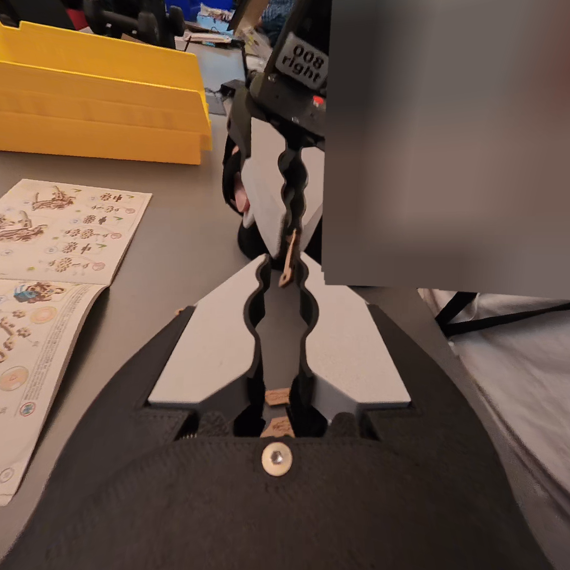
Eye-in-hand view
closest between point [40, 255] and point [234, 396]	Point [234, 396]
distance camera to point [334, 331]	3.3 inches
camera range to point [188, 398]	2.6 inches
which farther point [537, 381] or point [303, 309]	Point [537, 381]
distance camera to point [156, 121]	13.2 inches
